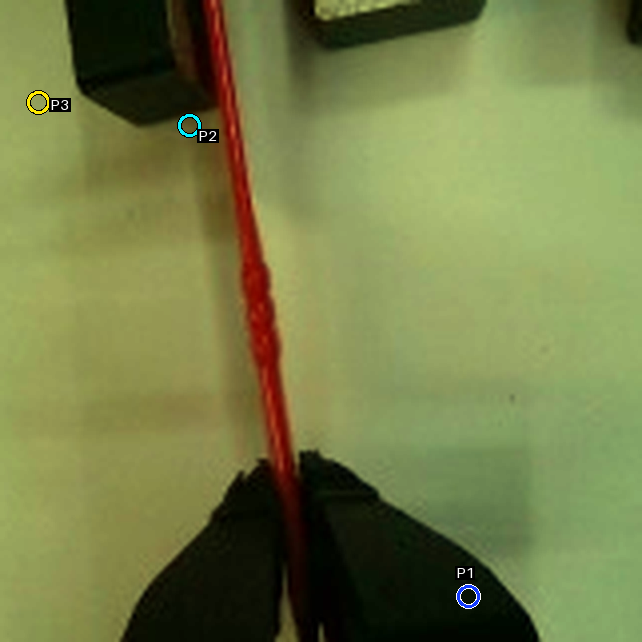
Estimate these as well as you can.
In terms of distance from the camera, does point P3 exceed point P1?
yes

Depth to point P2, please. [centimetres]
13.9

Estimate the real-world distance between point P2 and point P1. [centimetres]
9.6

